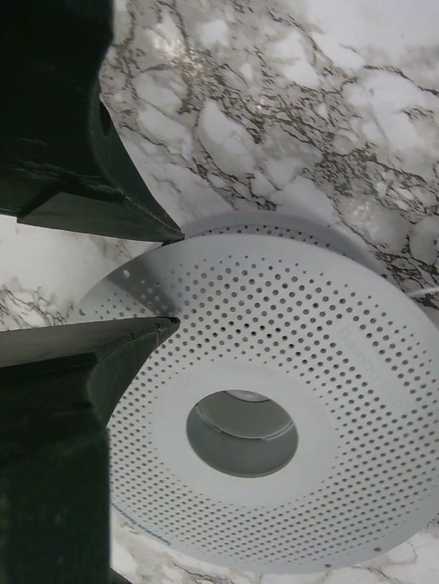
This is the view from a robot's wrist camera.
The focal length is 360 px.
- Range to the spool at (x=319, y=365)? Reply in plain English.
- 151 millimeters.
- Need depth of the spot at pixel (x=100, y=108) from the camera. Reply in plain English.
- 72 millimeters from the camera.
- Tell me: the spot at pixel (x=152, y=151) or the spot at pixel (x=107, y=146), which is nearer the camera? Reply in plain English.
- the spot at pixel (x=107, y=146)
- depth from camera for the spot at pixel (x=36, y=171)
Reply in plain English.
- 65 millimeters.
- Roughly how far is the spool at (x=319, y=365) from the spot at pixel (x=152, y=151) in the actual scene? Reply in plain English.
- It comes to 141 millimeters.
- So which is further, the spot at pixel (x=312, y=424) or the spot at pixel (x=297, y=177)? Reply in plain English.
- I think the spot at pixel (x=297, y=177).
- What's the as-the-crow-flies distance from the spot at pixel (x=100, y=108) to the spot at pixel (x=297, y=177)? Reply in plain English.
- Best guess: 135 millimeters.
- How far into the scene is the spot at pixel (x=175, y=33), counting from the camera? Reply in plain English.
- Its depth is about 173 millimeters.
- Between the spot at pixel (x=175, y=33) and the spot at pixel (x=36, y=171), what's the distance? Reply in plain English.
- My estimate is 152 millimeters.
